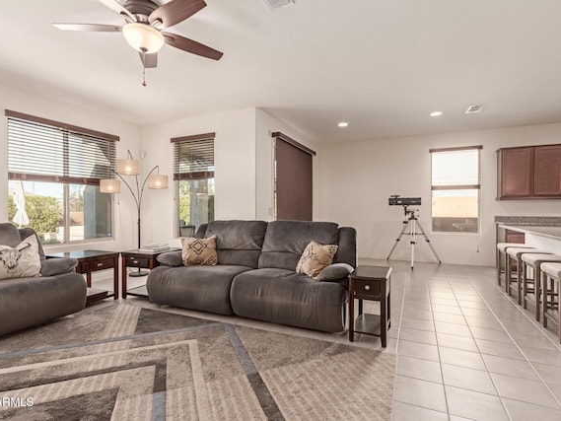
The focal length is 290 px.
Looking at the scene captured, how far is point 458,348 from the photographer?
8.00 feet

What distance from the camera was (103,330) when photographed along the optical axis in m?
2.74

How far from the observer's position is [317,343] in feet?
8.16

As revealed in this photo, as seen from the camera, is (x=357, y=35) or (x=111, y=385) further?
(x=357, y=35)

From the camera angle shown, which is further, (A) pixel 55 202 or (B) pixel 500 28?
(A) pixel 55 202

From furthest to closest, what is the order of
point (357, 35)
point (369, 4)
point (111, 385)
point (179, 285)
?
point (179, 285)
point (357, 35)
point (369, 4)
point (111, 385)

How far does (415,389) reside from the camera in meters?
1.87

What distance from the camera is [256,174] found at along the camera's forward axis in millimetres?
4545

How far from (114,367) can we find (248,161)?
318cm

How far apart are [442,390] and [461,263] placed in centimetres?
498

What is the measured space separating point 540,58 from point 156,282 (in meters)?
4.79

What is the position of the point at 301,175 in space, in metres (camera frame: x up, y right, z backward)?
(0.74, 0.43, -6.09)

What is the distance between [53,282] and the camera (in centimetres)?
291

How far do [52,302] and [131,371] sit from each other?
1.44 m

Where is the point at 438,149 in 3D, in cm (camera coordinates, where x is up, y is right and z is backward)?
(129, 332, -618)

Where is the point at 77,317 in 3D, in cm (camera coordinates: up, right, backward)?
(-114, -215, -308)

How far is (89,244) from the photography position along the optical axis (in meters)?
4.63

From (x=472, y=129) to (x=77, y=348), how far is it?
7.08m

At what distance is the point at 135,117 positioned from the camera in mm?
5060

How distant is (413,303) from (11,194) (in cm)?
533

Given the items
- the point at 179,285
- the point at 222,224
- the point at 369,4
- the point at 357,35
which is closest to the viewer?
the point at 369,4

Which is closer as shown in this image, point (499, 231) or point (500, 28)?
point (500, 28)

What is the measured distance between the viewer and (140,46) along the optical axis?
81.4 inches
